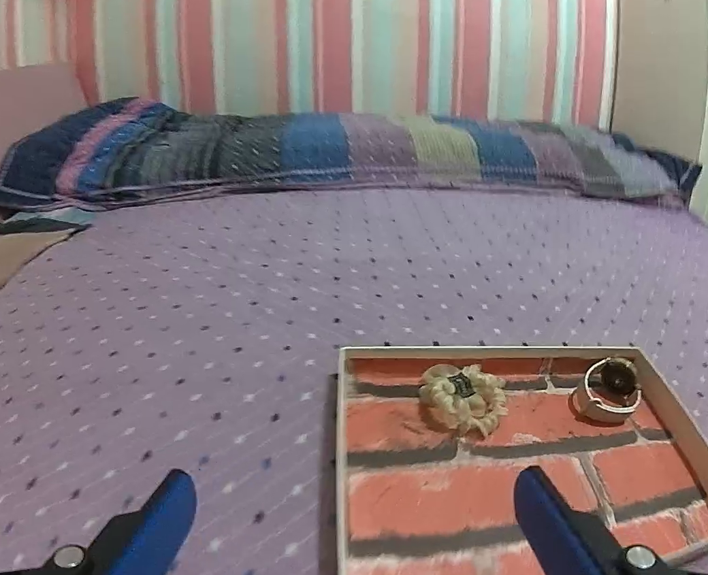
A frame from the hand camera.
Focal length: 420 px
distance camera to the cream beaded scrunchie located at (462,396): 0.343m.
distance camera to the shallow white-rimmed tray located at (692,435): 0.279m.
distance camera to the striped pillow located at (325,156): 0.999m.
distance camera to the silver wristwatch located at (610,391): 0.351m.
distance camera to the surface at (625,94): 1.360m.
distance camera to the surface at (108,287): 0.576m.
